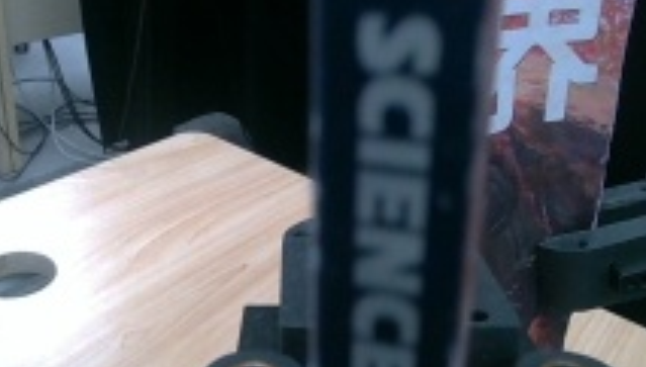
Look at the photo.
Prompt: Relative to the camera, is pixel [253, 116] farther off than pixel [47, 326]? Reply YES or NO.
Response: YES

Prompt: Please give distance of pixel [98, 13] from pixel [177, 353]. Give it in centimetres. Number only.
Response: 121.3

Prompt: Need the camera-distance difference: pixel [198, 277] minus pixel [177, 353]. Give it in centimetres. Number only.
Response: 6.5

Prompt: Would you say pixel [274, 13] or pixel [104, 189] is farther from the camera?
Response: pixel [274, 13]

Prompt: How far off is pixel [98, 13] from whoever took this picture? Give it in centimetres. Number only.
Response: 142.0

Prompt: I need the actual distance from pixel [274, 13] to pixel [47, 326], not the on-screen one. Give it in centimetres. Number only.
Response: 128.7

Prompt: Estimate, in the real 3D scene, the distance from pixel [104, 189] to pixel [253, 116]. Give it in centimetres. Number only.
Response: 120.8

